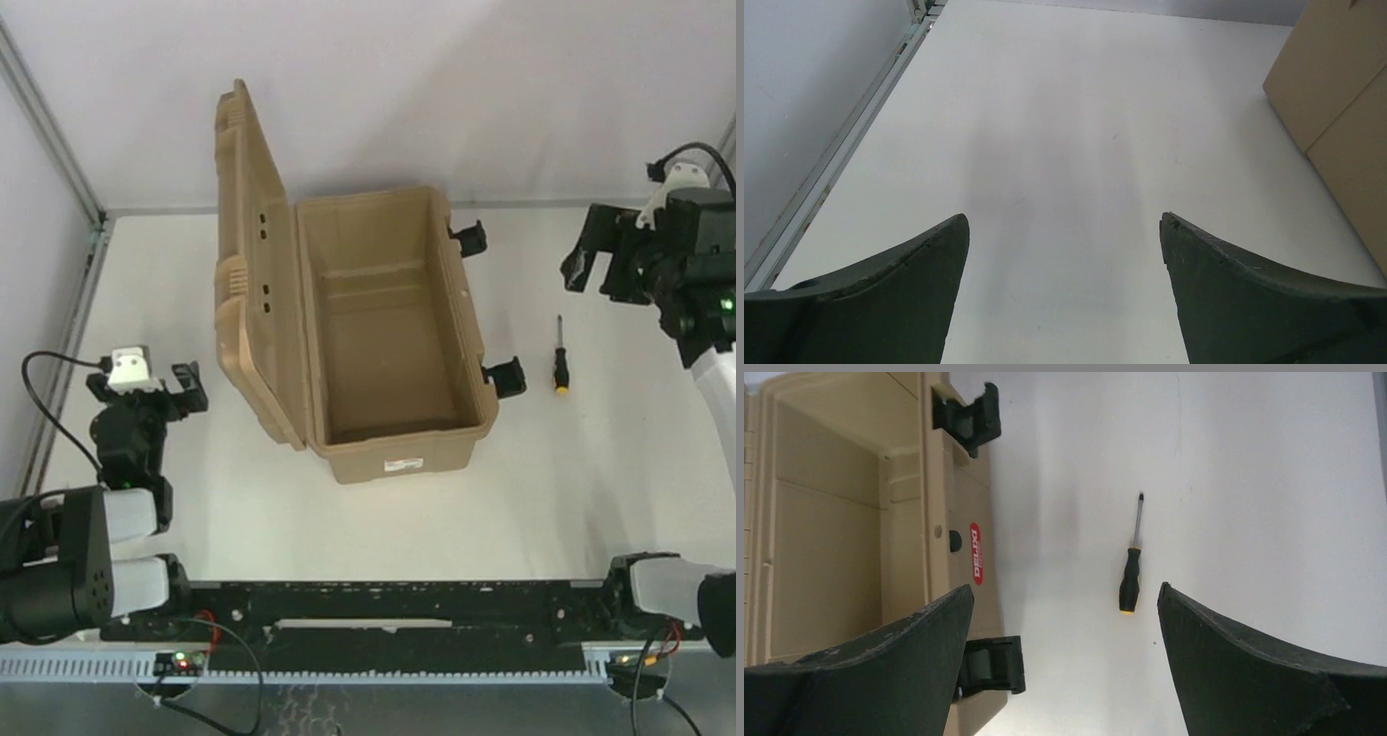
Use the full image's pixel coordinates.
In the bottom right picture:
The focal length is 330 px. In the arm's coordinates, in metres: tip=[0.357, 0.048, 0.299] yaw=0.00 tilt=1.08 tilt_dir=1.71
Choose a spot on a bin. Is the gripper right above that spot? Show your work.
Bin: pixel (912, 546)
Spot straight below the gripper: (1120, 602)
Gap right in the picture: about -0.319 m
Gap up in the picture: about 0.085 m
Picture right, in the arm's axes = (cos(yaw), sin(yaw)) = (cos(0.00), sin(0.00)) = (1.000, 0.000)
Picture up, in the arm's axes = (-sin(yaw), cos(yaw)) = (0.000, 1.000)
Move = gap right * picture right + gap up * picture up = -0.319 * (1.000, 0.000) + 0.085 * (0.000, 1.000) = (-0.319, 0.085) m
Target = tip + move = (0.357, 0.048) + (-0.319, 0.085) = (0.038, 0.133) m
Distance to move = sqrt((-0.319)^2 + 0.085^2) = 0.330 m
Lined up (within 0.02 m)? 0.330 >= 0.02, so no
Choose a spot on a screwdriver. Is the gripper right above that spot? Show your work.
Screwdriver: pixel (1130, 578)
Spot straight below the gripper: (1120, 602)
Gap right in the picture: about 0.012 m
Gap up in the picture: about 0.029 m
Picture right, in the arm's axes = (cos(yaw), sin(yaw)) = (cos(0.00), sin(0.00)) = (1.000, 0.000)
Picture up, in the arm's axes = (-sin(yaw), cos(yaw)) = (0.000, 1.000)
Move = gap right * picture right + gap up * picture up = 0.012 * (1.000, 0.000) + 0.029 * (0.000, 1.000) = (0.012, 0.029) m
Target = tip + move = (0.357, 0.048) + (0.012, 0.029) = (0.369, 0.077) m
Distance to move = sqrt(0.012^2 + 0.029^2) = 0.031 m
Lined up (within 0.02 m)? 0.031 >= 0.02, so no
